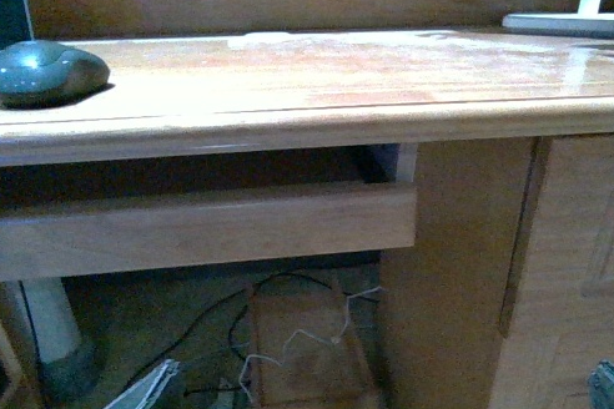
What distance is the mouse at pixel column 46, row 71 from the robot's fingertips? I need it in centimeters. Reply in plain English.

Straight-line range from the fingertips to the mouse at pixel column 46, row 71: 33.7 cm.

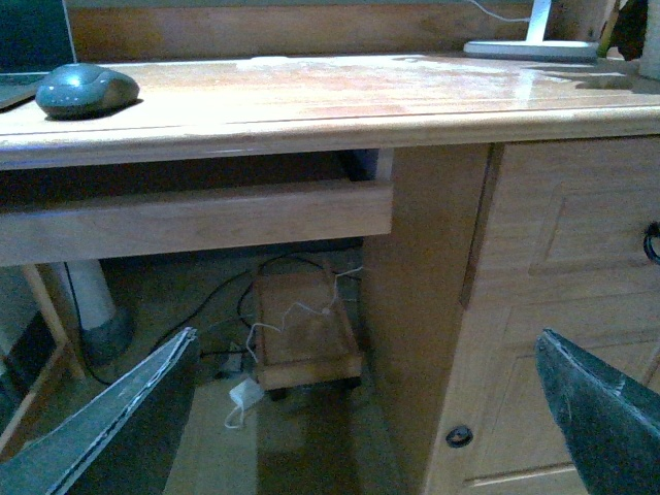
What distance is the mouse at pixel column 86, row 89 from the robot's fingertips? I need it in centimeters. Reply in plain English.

Straight-line range from the fingertips to the mouse at pixel column 86, row 89: 33.7 cm.

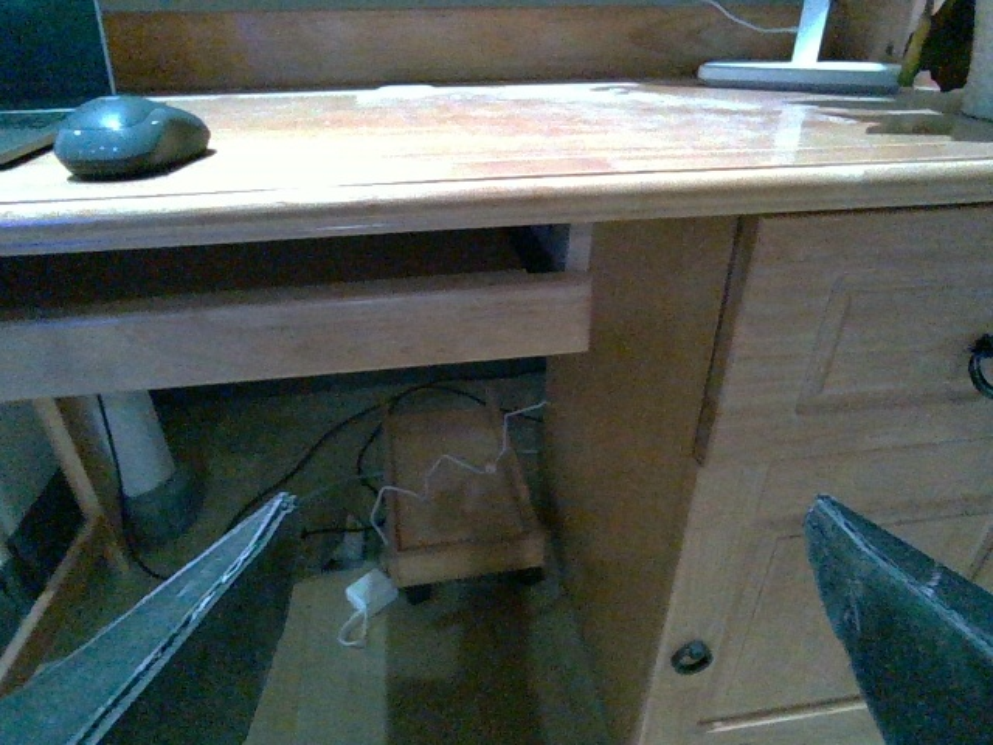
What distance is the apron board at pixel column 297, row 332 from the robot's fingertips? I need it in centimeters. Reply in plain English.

Straight-line range from the fingertips to the apron board at pixel column 297, row 332: 25.7 cm.

